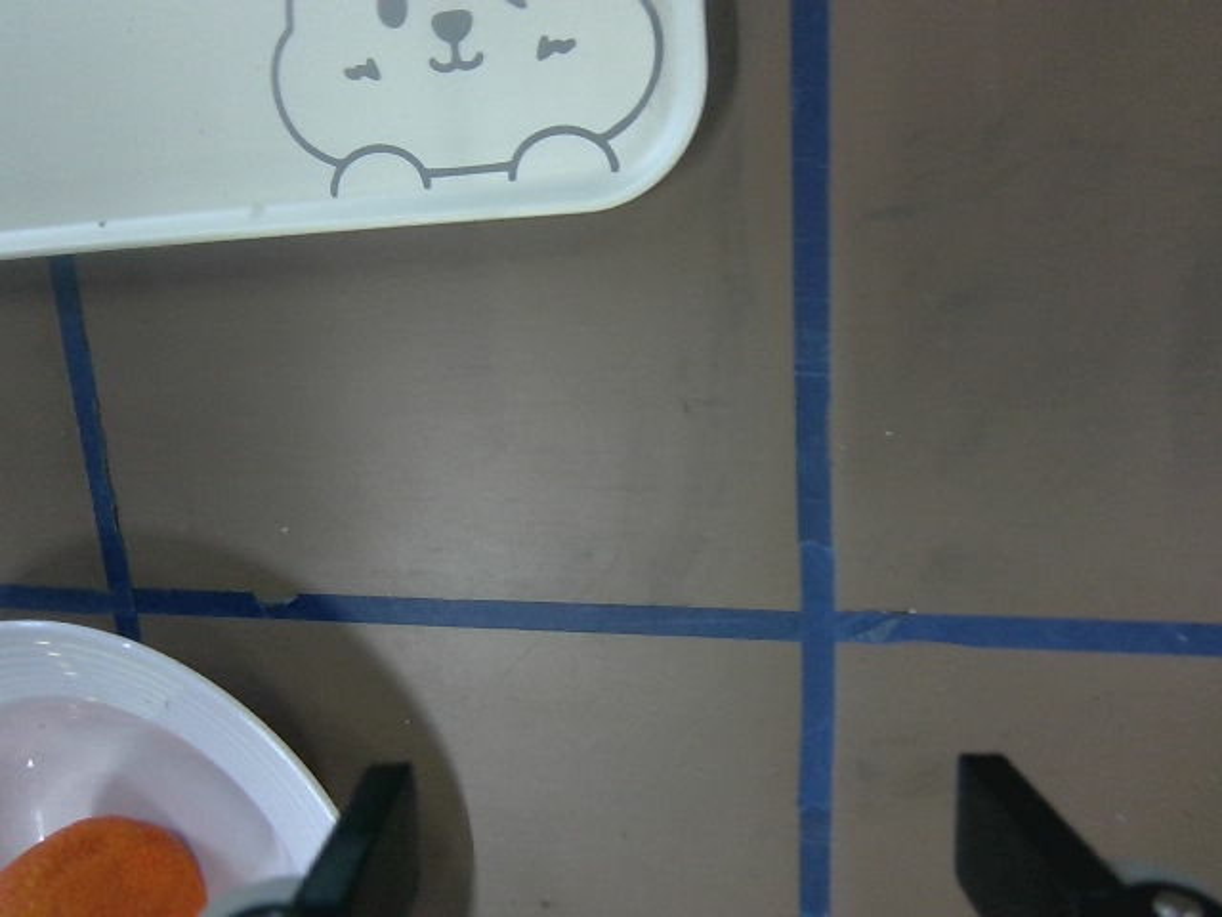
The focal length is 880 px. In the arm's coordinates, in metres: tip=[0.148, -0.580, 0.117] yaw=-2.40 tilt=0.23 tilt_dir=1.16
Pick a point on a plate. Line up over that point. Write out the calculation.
Plate: at (176, 123)
Where the gripper would land: (733, 582)
Offset right in the image ≈ -0.168 m
Offset up in the image ≈ 0.141 m
Image right, in the arm's axes = (cos(yaw), sin(yaw)) = (cos(-2.40), sin(-2.40)) = (-0.737, -0.675)
Image up, in the arm's axes = (-sin(yaw), cos(yaw)) = (0.675, -0.737)
Move = offset right × image right + offset up × image up = -0.168 × (-0.737, -0.675) + 0.141 × (0.675, -0.737) = (0.219, 0.009) m
New position = tip + move = (0.148, -0.580) + (0.219, 0.009) = (0.367, -0.571) m
Distance to move = √(0.219² + 0.009²) = 0.219 m
Lined up before the move (within 0.02 m)? 0.219 ≥ 0.02, so no
